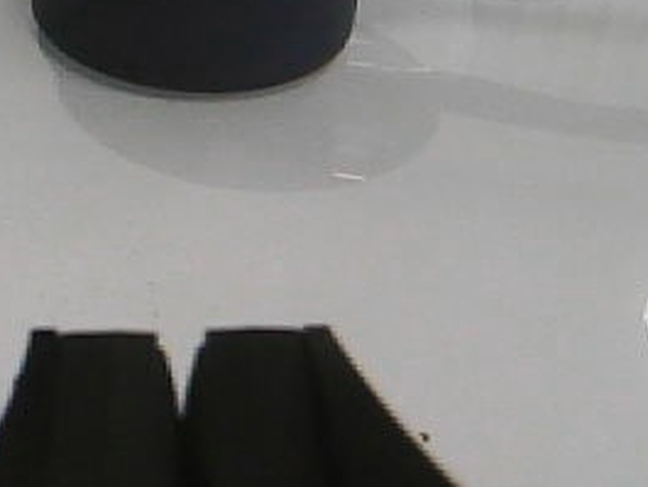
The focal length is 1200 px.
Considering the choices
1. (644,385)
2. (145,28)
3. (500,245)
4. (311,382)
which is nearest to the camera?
(311,382)

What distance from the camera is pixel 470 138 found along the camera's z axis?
54.3cm

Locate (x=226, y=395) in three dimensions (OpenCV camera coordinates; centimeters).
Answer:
(-0.9, 1.3, 10.8)

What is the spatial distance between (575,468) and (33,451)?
1.021 feet

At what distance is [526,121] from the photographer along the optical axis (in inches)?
22.16

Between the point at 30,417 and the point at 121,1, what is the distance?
1.420 ft

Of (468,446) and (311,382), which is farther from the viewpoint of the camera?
(468,446)

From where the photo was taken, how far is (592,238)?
492 millimetres

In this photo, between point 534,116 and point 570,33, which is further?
point 570,33

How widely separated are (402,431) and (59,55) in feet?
1.575

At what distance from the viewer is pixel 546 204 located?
0.507 metres

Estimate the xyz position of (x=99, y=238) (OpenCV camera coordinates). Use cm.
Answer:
(-8.3, -0.1, 44.5)

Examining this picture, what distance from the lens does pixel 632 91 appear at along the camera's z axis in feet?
1.966

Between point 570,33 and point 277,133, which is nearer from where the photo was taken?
point 277,133

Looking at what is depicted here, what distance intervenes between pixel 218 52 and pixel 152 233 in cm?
11.1

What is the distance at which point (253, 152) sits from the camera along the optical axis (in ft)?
1.664

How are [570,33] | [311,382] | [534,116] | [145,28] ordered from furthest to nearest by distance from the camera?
[570,33]
[534,116]
[145,28]
[311,382]

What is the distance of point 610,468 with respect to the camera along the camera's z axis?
39.2 centimetres

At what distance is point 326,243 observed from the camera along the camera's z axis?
0.463m

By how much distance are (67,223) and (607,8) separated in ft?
1.187

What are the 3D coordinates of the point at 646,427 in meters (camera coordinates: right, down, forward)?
(0.100, 0.056, 0.409)

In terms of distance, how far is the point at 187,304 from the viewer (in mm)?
422

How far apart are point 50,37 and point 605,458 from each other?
0.312 meters
